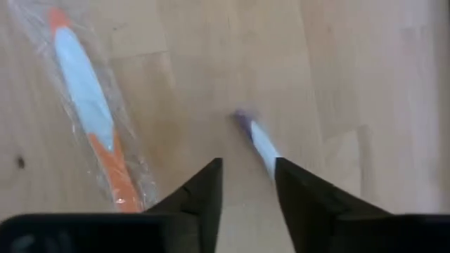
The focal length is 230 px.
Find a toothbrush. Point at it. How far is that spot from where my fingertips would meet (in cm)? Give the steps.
Where the fingertips would meet: at (248, 166), depth ≈ 10.9 cm
Toothbrush: at (77, 69), depth ≈ 11.3 cm
Ahead = object depth - fingertip depth = 11.3 - 10.9 = 0.4 cm
Right of the fingertips ≈ -8.5 cm
Down from the fingertips ≈ -4.8 cm
Straight-line distance = √(ahead² + right² + down²) = √(0.4² + (-8.5)² + (-4.8)²) = 9.8 cm
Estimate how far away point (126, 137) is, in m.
0.122
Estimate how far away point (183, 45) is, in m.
0.132
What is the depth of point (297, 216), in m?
0.080
